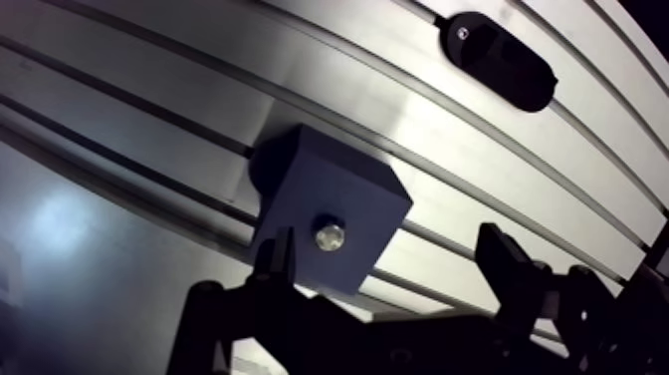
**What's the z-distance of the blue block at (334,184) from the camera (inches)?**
I'd say 8.4 in.

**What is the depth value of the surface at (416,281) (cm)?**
Depth: 32.2 cm.

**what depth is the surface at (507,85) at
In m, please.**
Maybe 0.248 m.

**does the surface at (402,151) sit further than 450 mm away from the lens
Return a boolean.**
False

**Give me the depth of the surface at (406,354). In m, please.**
About 0.082 m from the camera.

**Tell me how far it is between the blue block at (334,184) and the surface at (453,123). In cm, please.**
Around 11.9 cm, point to point.

